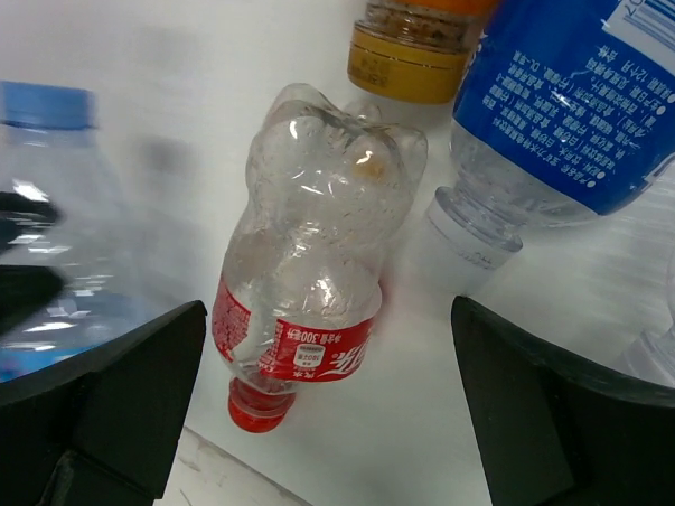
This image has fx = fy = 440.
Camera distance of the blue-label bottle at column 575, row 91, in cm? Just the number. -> 10.1
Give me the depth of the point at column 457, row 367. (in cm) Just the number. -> 18.5
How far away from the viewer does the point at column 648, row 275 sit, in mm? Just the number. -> 146
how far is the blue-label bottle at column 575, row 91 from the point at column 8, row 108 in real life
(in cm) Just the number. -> 18.8
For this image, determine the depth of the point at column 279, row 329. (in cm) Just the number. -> 16.0
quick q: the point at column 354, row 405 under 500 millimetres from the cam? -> yes
